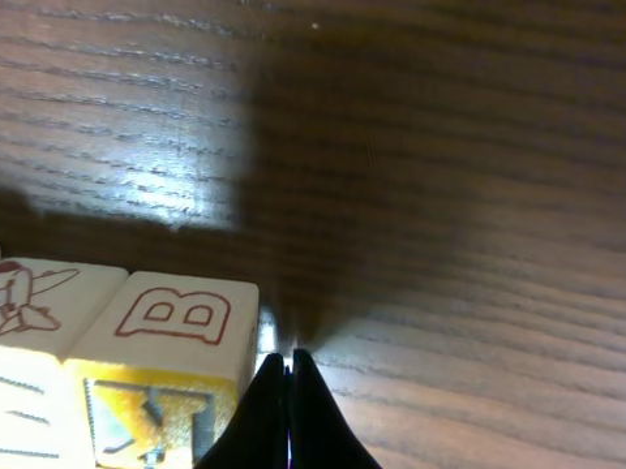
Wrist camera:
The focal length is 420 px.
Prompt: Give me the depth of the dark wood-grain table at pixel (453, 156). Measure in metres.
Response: 0.085m

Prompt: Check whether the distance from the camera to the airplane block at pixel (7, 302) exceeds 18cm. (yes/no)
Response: no

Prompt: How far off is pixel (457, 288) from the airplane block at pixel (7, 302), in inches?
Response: 3.8in

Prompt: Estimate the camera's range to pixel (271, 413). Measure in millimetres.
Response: 68mm

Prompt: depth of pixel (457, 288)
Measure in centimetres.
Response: 9.7cm

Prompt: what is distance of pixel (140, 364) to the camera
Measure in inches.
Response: 2.9in

